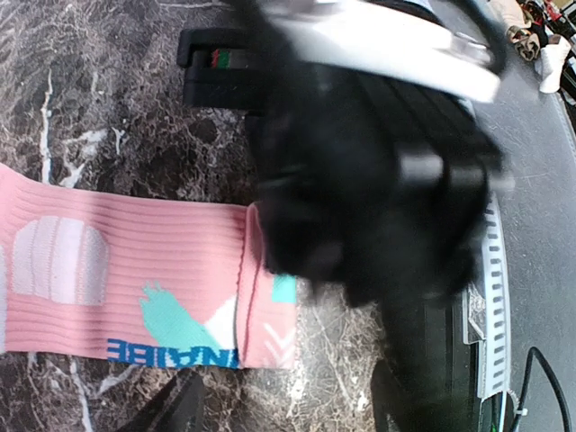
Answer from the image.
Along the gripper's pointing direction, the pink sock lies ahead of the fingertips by 0.05 metres.
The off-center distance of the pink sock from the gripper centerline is 0.06 metres to the left.
